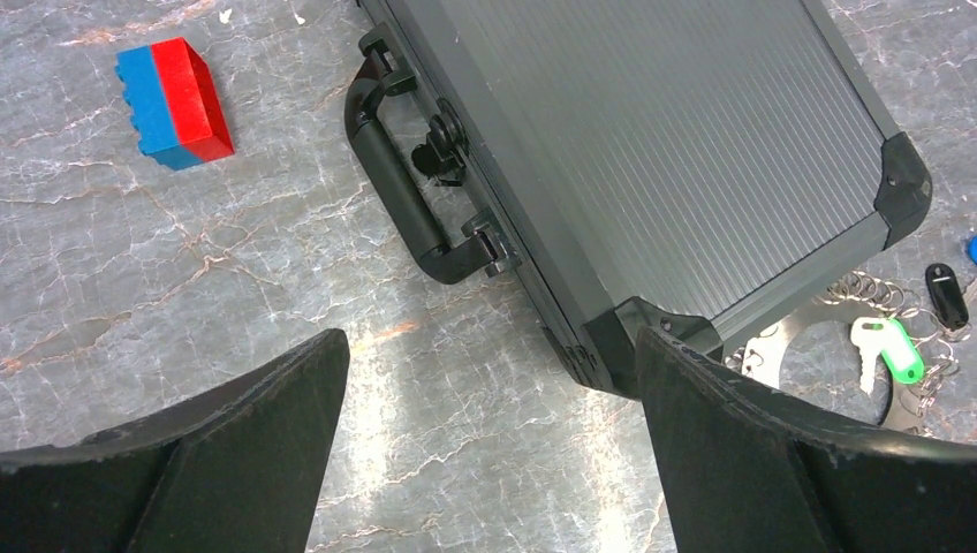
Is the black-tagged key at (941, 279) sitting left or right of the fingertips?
I'd say right.
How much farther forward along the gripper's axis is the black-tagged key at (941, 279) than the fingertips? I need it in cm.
14.5 cm.
